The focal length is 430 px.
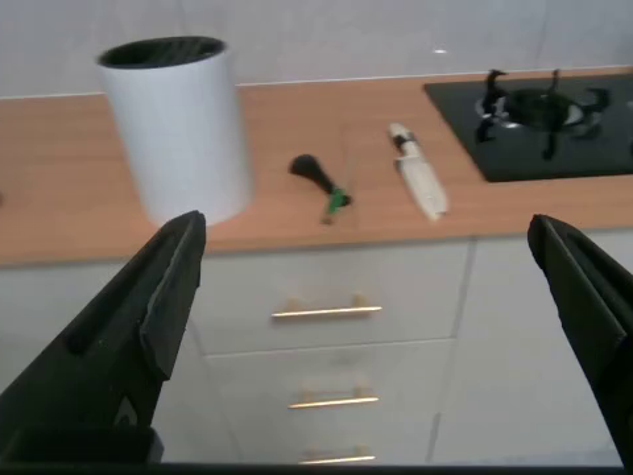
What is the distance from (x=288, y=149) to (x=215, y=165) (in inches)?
7.78

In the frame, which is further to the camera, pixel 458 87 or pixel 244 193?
pixel 458 87

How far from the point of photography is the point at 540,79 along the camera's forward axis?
2.778ft

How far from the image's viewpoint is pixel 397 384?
712 mm

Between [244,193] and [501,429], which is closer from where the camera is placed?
[244,193]

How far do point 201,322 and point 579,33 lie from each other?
0.935m

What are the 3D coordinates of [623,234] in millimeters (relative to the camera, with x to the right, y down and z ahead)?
(382, -4, 518)

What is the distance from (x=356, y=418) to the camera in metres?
0.773

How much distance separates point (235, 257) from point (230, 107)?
0.577 ft

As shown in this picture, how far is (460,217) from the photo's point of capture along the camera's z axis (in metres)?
0.514

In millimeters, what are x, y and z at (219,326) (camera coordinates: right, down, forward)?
(-134, 124, 613)

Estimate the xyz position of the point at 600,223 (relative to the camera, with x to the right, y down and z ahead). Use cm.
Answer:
(34.0, -1.7, 49.9)

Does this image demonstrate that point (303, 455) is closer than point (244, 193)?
No

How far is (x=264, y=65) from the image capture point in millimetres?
922

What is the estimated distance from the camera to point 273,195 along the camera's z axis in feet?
1.856

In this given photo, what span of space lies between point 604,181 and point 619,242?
8.8cm

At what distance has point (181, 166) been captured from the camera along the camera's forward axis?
1.550 feet

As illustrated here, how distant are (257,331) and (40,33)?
0.774 metres

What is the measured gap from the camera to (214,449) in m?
0.831

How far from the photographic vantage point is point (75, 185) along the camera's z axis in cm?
62.8

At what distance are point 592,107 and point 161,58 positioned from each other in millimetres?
660
